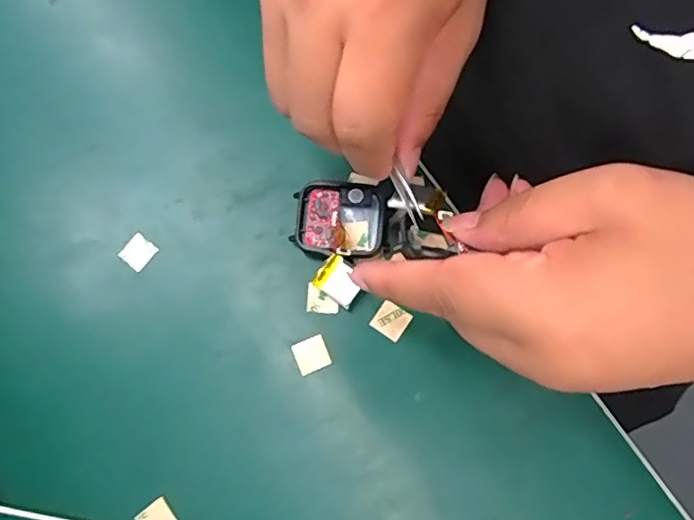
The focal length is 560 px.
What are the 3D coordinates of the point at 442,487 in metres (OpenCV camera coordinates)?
(0.043, 0.102, 0.250)

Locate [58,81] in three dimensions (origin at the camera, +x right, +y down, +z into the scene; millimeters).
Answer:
(-165, -102, 319)

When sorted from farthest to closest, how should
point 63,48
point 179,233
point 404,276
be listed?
point 63,48
point 179,233
point 404,276

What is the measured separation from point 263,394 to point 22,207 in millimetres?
167

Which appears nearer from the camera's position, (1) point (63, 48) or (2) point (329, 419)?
(2) point (329, 419)

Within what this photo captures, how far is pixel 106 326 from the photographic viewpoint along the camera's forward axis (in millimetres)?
276

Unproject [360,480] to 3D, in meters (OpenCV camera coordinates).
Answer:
(0.006, 0.100, 0.254)

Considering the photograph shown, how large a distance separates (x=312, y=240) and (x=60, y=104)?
16.9 cm

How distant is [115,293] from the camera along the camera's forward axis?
0.281m

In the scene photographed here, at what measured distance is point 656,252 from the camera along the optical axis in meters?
0.174

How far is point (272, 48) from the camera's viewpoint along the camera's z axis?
0.691ft

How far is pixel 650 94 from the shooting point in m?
0.214

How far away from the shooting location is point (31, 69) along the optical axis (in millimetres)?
321

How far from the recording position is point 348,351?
0.268 m

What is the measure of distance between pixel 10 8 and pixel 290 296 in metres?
0.248

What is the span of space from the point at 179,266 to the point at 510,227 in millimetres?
164

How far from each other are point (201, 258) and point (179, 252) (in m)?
0.012

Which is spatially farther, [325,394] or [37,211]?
[37,211]

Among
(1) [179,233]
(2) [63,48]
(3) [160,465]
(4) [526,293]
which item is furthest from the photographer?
(2) [63,48]

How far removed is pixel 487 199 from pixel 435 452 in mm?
117

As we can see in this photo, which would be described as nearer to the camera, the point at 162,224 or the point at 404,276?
the point at 404,276

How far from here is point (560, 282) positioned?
0.173 m

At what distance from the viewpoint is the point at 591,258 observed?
0.174 meters
